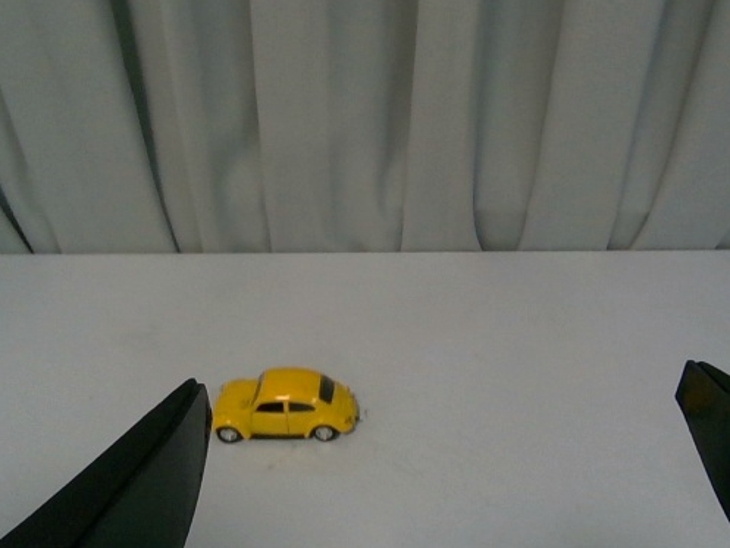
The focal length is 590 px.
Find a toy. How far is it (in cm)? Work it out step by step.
Location: (291, 400)
Edges: (285, 369), (286, 437)
Apparent size = sqrt((286 - 285)^2 + (437 - 369)^2) = 68 px
Actual size: about 4.5 cm
Depth = focal length * actual size / apparent size = 590 * 4.5 / 68 = 39.0 cm
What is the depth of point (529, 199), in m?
0.59
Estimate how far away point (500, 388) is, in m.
0.46
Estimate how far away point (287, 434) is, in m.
0.40
